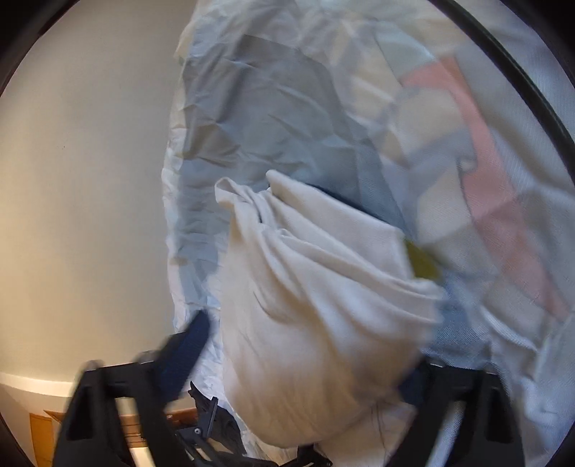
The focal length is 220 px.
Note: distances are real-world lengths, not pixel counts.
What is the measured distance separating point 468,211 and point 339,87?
9.7 centimetres

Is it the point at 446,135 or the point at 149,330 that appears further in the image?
the point at 149,330

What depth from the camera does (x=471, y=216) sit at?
61mm

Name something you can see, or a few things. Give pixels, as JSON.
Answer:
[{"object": "cream garment", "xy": [323, 316]}]

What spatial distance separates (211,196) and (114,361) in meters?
1.15

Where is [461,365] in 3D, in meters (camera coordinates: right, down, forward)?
(0.076, 0.051, 0.065)

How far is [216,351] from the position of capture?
0.37 metres

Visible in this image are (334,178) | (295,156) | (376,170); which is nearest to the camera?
(376,170)

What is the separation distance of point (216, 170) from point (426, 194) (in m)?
0.21

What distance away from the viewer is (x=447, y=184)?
67 millimetres

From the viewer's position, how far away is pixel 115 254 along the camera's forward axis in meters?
0.60

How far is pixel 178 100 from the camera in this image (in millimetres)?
204

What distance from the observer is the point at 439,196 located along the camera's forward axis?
2.81 inches

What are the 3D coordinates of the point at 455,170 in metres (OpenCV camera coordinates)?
(0.063, -0.030, 0.063)

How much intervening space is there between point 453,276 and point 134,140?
749 millimetres

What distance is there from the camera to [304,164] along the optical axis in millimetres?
143

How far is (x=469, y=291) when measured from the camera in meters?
0.06

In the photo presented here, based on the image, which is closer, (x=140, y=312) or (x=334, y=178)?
(x=334, y=178)
